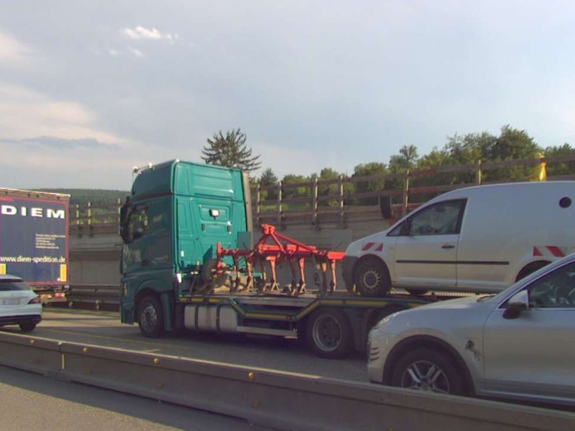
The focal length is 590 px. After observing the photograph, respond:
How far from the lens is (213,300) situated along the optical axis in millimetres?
11483

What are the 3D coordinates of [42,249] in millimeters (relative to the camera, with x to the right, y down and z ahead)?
(-8239, 1129, 19714)

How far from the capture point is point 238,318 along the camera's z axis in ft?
36.4

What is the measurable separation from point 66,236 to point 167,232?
30.2 ft

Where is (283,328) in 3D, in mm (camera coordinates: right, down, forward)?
(-77, 2013, 10709)

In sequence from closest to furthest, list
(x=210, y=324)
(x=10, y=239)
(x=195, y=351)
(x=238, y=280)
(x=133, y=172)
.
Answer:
(x=195, y=351)
(x=210, y=324)
(x=238, y=280)
(x=133, y=172)
(x=10, y=239)

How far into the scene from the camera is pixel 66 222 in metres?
20.2

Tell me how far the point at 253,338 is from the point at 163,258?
2.97 metres

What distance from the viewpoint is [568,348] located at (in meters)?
4.66

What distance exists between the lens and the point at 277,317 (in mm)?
10383

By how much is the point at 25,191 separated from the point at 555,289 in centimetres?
1814

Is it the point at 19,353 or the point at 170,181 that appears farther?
the point at 170,181

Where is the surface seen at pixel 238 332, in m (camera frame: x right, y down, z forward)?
(-0.94, 2.15, 11.08)

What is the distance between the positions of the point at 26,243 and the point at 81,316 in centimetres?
296

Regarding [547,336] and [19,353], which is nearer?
[547,336]

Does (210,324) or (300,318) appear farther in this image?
(210,324)

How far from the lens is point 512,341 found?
4929 millimetres

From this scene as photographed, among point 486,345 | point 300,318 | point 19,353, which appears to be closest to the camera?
point 486,345

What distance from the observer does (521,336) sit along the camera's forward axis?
16.1 ft

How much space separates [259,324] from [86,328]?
6848mm

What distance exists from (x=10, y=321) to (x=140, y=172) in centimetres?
427

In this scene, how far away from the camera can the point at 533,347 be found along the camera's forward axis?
4.81 metres

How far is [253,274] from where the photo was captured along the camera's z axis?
43.8ft
